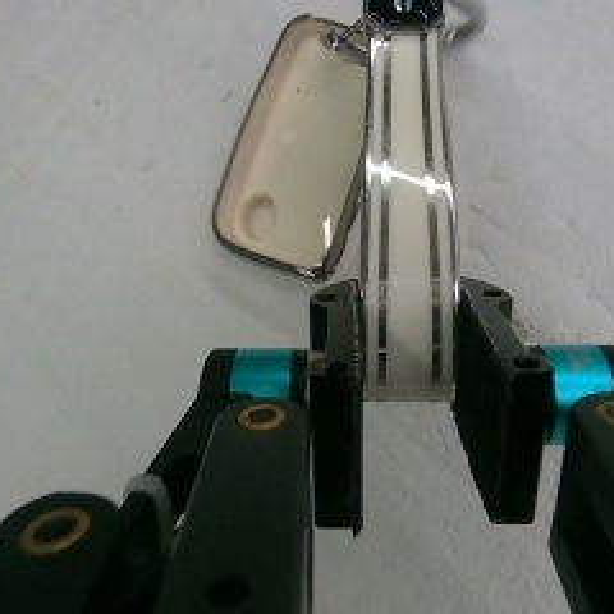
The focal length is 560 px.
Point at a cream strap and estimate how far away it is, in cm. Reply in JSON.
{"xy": [410, 211], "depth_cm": 9.4}
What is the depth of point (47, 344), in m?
0.159
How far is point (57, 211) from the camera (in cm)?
17.0
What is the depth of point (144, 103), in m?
0.175
